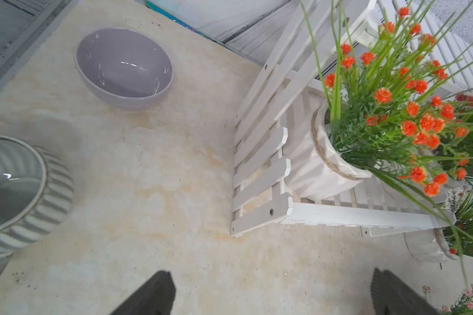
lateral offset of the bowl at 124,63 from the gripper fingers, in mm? 220 mm to the left
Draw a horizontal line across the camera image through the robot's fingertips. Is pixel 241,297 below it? yes
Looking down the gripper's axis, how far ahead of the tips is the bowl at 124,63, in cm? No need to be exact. 30 cm
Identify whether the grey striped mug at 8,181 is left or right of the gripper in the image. left
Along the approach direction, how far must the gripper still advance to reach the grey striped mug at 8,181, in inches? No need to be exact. 5 in
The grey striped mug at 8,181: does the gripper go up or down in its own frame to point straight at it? down
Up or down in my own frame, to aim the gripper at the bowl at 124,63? up
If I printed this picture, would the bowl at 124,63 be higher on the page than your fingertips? yes
